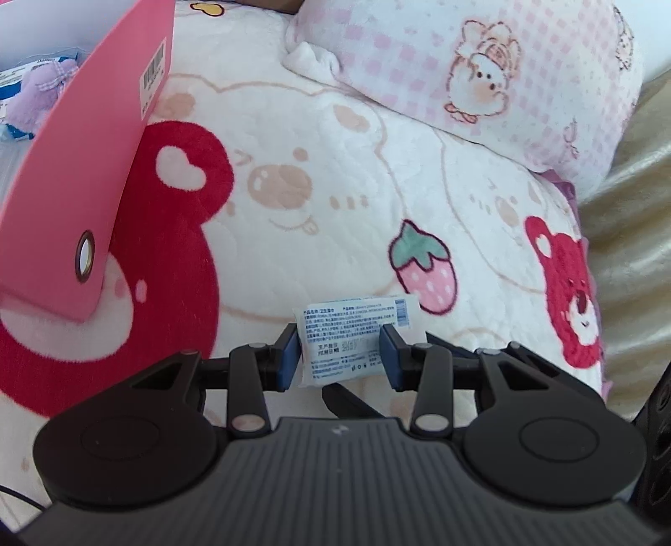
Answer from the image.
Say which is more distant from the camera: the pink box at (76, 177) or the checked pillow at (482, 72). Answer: The checked pillow.
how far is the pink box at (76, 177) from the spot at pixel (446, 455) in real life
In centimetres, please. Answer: 15.2 cm.
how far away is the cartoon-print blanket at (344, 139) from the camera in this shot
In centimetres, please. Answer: 25.3 cm.
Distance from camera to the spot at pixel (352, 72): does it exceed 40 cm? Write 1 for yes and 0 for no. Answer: 0
